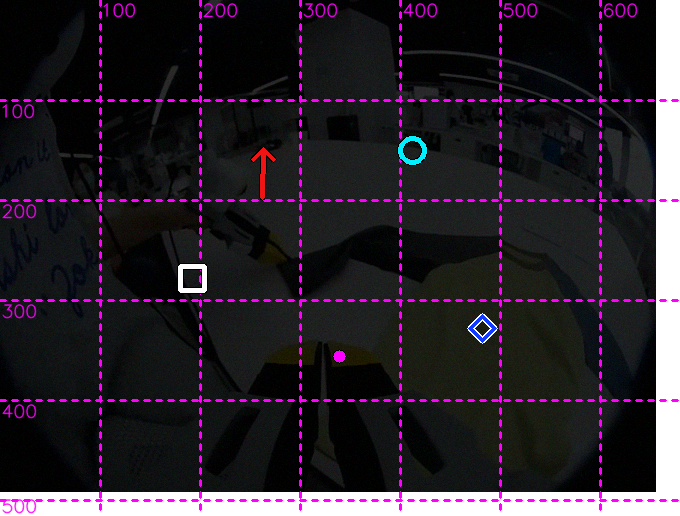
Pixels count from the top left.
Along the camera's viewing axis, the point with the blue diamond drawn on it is 7.9 inches out.
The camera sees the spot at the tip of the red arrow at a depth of 53.1 inches.
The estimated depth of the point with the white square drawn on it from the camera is 13.7 inches.
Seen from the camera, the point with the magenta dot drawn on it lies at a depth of 3.7 inches.
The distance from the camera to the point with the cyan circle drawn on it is 38.4 inches.
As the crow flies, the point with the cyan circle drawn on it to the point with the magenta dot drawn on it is 44.5 inches.
